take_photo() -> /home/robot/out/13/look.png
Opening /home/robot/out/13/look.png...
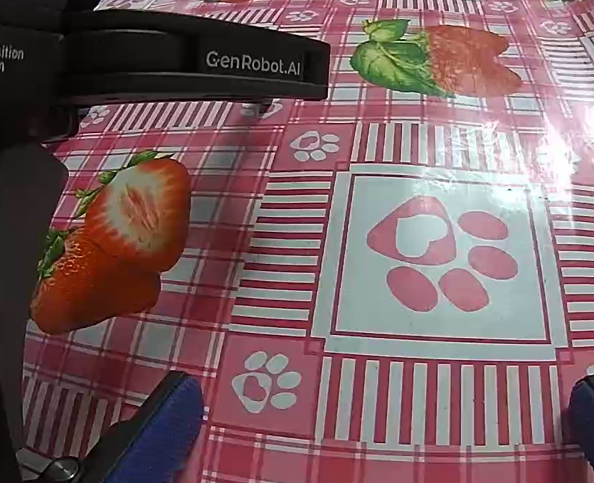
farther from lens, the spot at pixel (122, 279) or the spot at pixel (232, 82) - The spot at pixel (122, 279).
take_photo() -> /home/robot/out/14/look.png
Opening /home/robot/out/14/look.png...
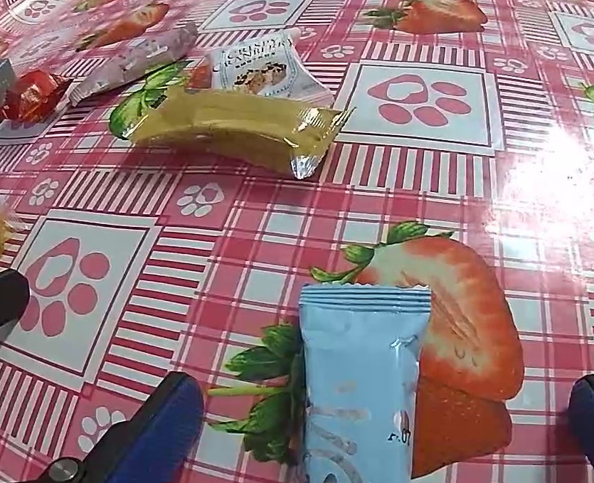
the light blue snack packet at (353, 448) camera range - 8.6 cm.
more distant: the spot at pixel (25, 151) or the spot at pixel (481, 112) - The spot at pixel (25, 151).
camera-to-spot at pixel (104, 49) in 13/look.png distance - 7.5 cm.
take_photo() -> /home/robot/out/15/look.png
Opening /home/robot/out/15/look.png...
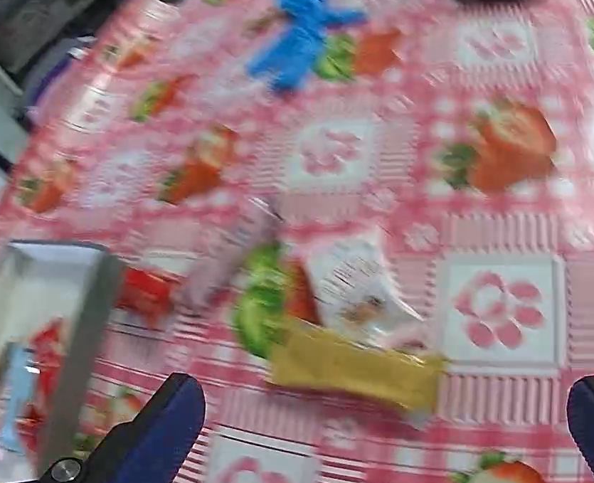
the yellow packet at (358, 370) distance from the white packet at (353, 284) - 4.8 cm.
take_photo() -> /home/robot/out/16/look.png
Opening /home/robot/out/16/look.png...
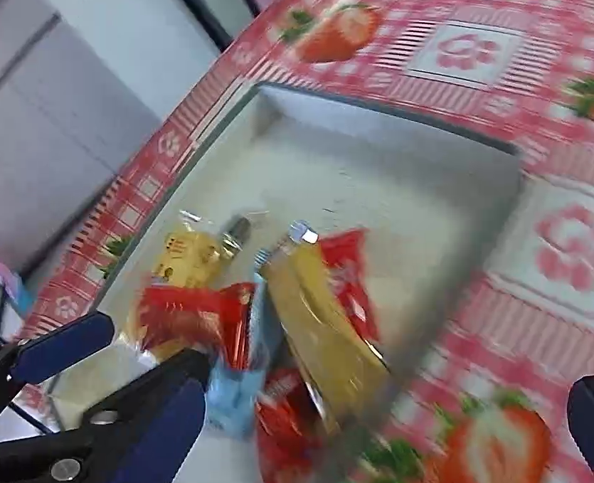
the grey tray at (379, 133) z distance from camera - 25.2 cm.
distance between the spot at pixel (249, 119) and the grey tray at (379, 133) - 10.8 cm.
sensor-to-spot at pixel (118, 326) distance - 29.6 cm.
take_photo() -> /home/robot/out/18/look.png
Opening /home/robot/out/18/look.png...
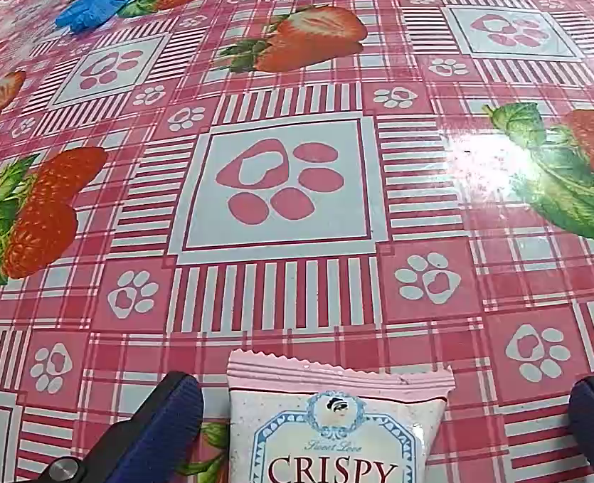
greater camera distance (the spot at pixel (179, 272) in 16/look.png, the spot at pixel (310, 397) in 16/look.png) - The spot at pixel (179, 272) in 16/look.png.
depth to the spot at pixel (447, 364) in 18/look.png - 10.9 cm.
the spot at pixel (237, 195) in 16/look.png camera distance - 30.2 cm.
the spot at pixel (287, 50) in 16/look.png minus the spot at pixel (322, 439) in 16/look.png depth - 16.8 cm.
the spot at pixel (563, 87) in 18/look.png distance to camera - 17.3 cm.
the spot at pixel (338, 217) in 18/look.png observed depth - 14.4 cm.
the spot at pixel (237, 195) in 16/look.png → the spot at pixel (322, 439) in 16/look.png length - 18.0 cm.
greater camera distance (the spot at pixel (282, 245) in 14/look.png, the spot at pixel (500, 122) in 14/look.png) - The spot at pixel (500, 122) in 14/look.png.
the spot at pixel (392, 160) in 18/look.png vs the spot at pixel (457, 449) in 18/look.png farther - The spot at pixel (392, 160) in 18/look.png.
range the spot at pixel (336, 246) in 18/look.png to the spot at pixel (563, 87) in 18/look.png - 14.2 cm.
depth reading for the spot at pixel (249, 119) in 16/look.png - 31.4 cm.
